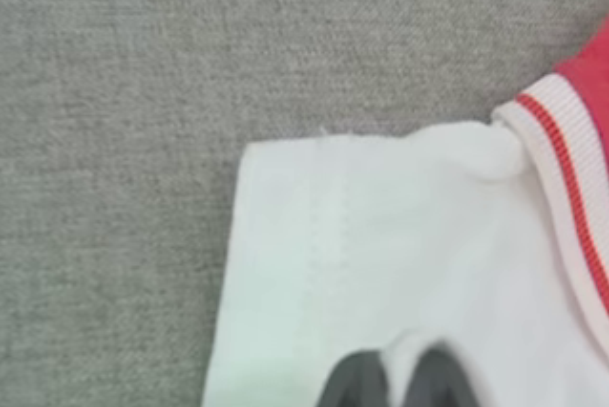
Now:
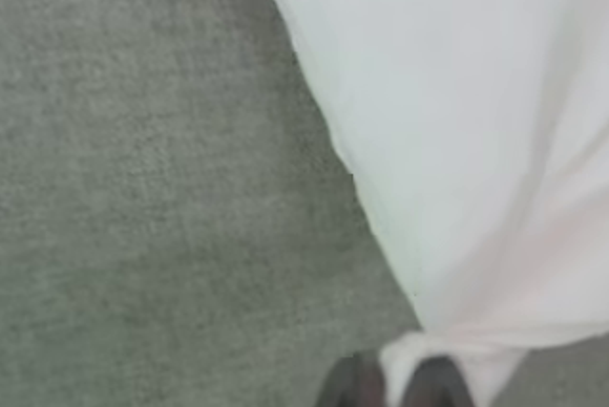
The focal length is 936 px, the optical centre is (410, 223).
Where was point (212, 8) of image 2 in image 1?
out of view
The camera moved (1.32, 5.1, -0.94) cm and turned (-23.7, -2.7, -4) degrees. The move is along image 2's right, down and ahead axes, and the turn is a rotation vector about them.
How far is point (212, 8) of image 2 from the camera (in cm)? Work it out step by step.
Match in image 1: out of view, so can't triangulate
Depth ≈ 14.8 cm
